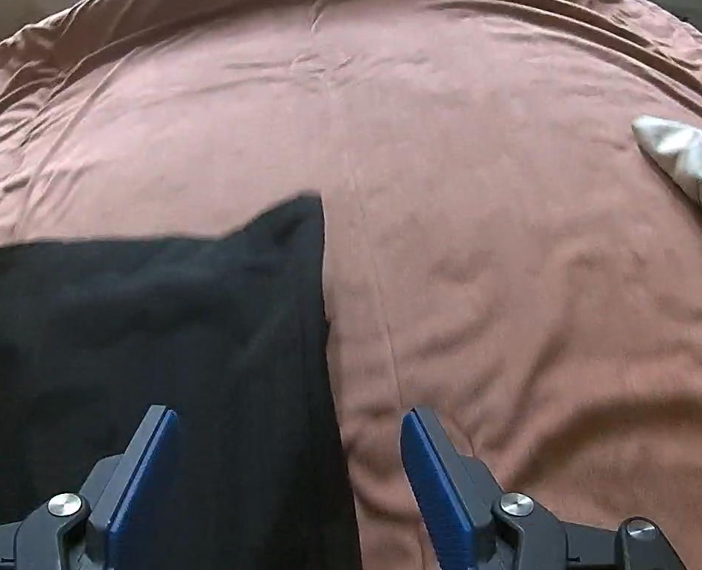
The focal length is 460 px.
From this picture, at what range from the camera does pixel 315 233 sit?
0.944 feet

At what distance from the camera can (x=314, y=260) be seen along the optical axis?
27.4 cm

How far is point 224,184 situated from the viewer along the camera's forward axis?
0.331 m

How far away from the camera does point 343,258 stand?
281 mm

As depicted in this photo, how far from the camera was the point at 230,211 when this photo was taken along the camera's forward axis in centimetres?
31.3

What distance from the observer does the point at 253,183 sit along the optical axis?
32.9 cm

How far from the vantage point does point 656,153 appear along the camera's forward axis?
299 mm

